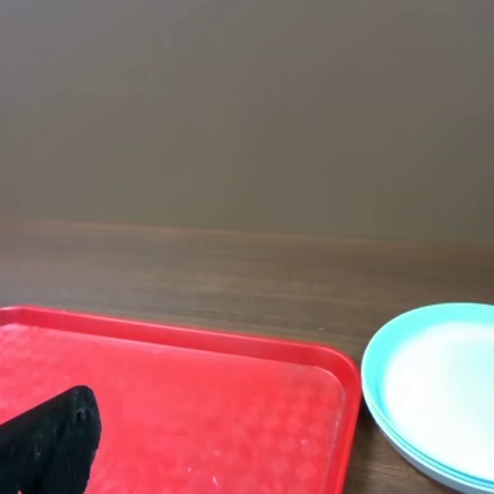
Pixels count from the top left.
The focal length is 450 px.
- How far apart are the fingertips and the plate at <461, 358>?
Options: 316 millimetres | 161 millimetres
- 316 millimetres
- What's the left-right separation from the fingertips to the tray at <229, 406>?
Options: left: 66 millimetres | right: 66 millimetres
- left: 66 millimetres
- How far forward must the end effector still travel before its fingertips draw even with the tray at <229, 406>?
Options: 105 millimetres | 189 millimetres
- 189 millimetres
